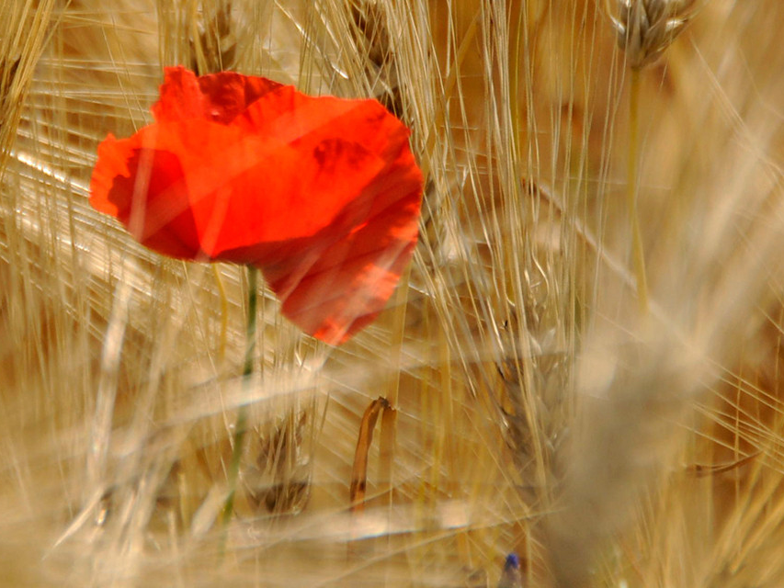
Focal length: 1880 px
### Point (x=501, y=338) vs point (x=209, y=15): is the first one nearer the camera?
yes

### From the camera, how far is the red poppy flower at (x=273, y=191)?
37.9 cm

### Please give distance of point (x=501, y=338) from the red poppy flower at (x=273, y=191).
7.0 cm

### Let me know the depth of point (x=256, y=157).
37.7 cm

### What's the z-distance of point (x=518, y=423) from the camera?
40.3 cm

